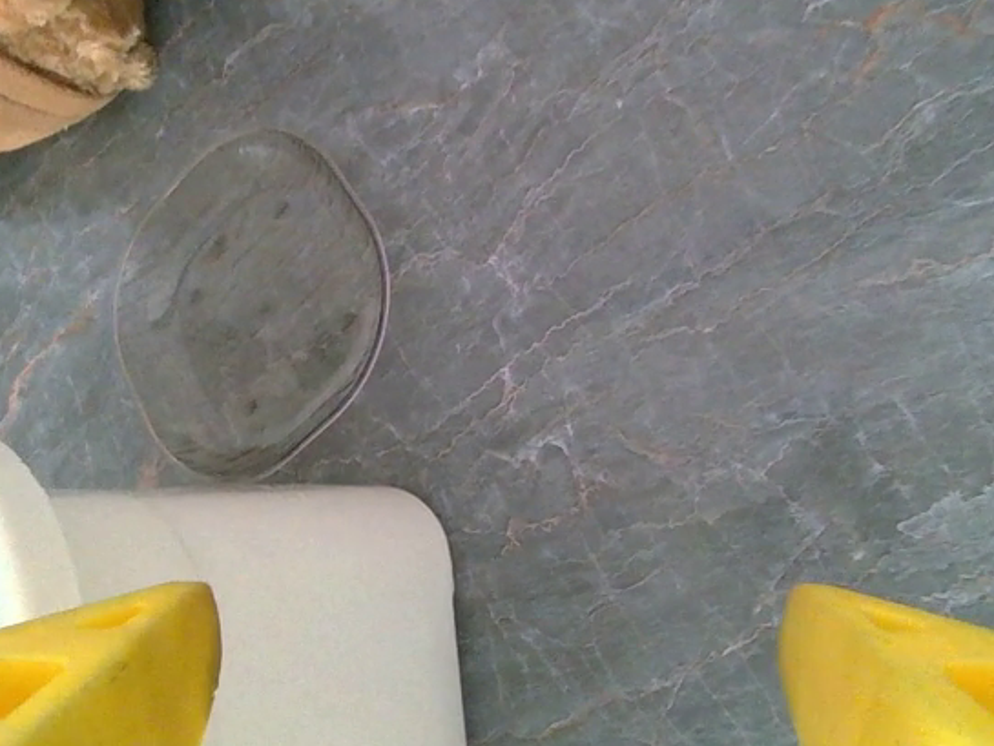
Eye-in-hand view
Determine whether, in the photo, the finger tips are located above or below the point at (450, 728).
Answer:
above
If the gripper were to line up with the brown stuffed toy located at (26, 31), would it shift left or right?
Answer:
left
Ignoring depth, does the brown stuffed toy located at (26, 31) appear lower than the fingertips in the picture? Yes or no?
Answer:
no
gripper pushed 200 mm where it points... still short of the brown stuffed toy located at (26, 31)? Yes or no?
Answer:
yes
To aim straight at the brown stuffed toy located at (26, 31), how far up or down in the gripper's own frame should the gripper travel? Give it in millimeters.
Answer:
62 mm up
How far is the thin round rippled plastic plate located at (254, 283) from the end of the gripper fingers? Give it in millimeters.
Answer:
267 mm
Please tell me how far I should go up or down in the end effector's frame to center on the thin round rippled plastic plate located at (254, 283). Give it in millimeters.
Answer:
43 mm down
